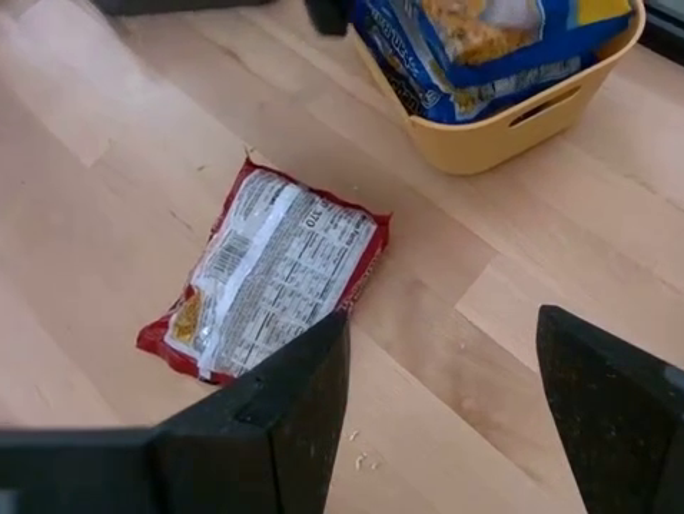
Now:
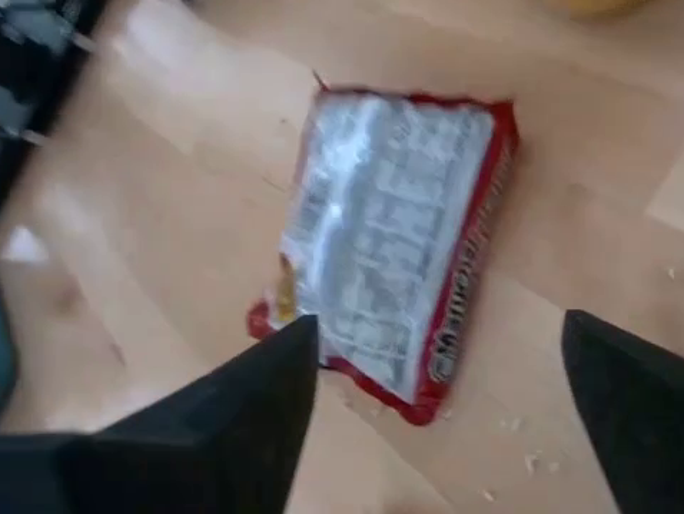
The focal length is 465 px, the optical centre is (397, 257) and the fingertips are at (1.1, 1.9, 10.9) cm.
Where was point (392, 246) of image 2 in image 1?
[290, 299]
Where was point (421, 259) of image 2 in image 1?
[310, 312]
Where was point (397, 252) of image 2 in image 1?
[293, 304]
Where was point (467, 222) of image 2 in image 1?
[345, 292]
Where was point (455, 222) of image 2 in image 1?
[339, 292]
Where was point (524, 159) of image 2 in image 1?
[388, 254]
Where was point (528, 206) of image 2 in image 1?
[384, 285]
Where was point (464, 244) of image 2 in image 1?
[340, 306]
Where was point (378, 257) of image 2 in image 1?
[278, 304]
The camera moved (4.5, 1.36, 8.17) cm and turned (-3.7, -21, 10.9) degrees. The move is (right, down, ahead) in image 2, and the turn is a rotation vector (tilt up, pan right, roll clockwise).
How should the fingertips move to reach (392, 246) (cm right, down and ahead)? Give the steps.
Match in image 1: (290, 299)
Lens distortion: small
Without the rotation = (290, 299) rotated by (3.7, 21, -10.9) degrees = (469, 271)
Disparity in x = 469 − 392 = 77 px
Pixels from centre = 469 − 397 = 72 px
Depth = (focal length × move right − pixels from centre × move ahead) / disparity = (465 × 4.5 − 72 × 8.17) / 77 = (2092.5 − 588.24) / 77 = 1504.26 / 77 = 19.5 cm
Right of the camera = (x − centre x) × depth / focal length = (392 − 397) × 19.5 / 465 = -0.2 cm
Down from the camera = (y − centre y) × depth / focal length = (246 − 257) × 19.5 / 465 = -0.5 cm
From the fingertips = (right, down, depth) − fingertips = (-0.2, -0.5, 19.5) − (1.1, 1.9, 10.9) = (-1.3, -2.4, 8.6) cm
Would the fingertips close on that exact spot? no
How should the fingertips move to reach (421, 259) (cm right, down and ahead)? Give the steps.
Match in image 1: (310, 312)
Lens distortion: small
Without the rotation = (310, 312) rotated by (3.7, 21, -10.9) degrees = (491, 281)
Disparity in x = 491 − 421 = 70 px
Pixels from centre = 491 − 397 = 94 px
Depth = (focal length × move right − pixels from centre × move ahead) / disparity = (465 × 4.5 − 94 × 8.17) / 70 = (2092.5 − 767.98) / 70 = 1324.52 / 70 = 18.9 cm
Right of the camera = (x − centre x) × depth / focal length = (421 − 397) × 18.9 / 465 = 1.0 cm
Down from the camera = (y − centre y) × depth / focal length = (259 − 257) × 18.9 / 465 = 0.1 cm
From the fingertips = (right, down, depth) − fingertips = (1.0, 0.1, 18.9) − (1.1, 1.9, 10.9) = (-0.1, -1.8, 8.0) cm
Would the fingertips close on that exact spot? no
